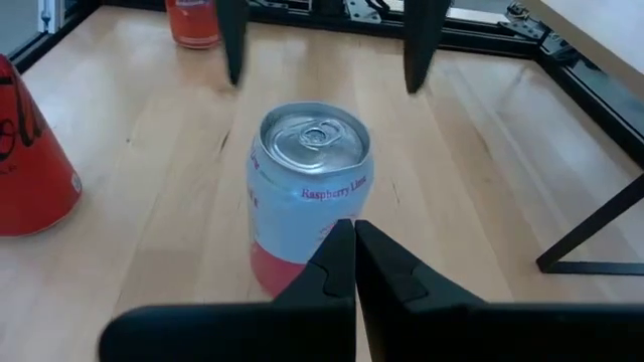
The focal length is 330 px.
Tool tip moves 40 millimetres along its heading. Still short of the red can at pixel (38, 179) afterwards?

Yep.

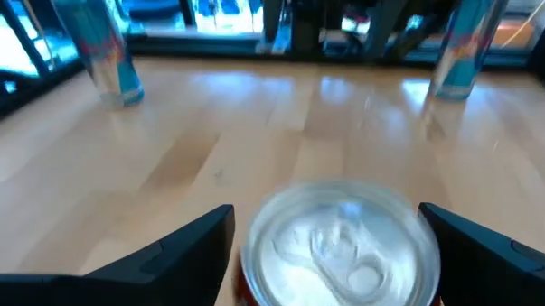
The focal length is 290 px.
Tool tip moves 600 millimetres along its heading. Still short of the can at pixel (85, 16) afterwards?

Nope.

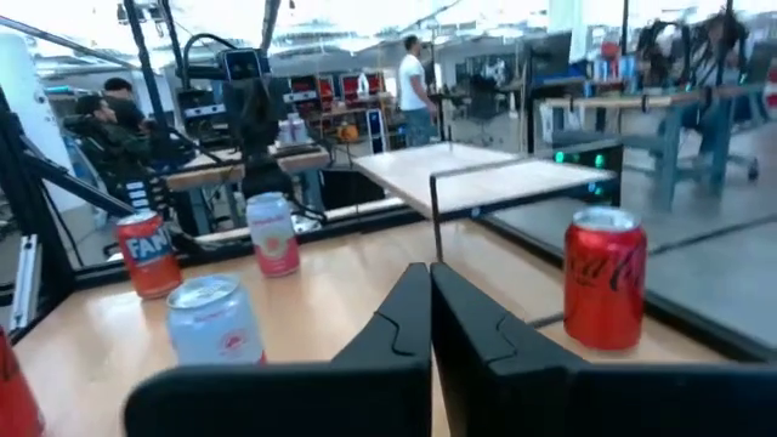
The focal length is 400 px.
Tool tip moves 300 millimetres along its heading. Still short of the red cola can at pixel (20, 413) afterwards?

Nope.

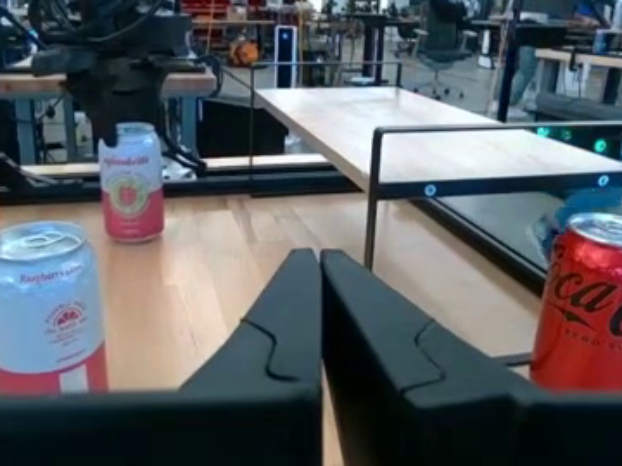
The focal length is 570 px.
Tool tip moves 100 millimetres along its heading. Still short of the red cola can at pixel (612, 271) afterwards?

Yep.

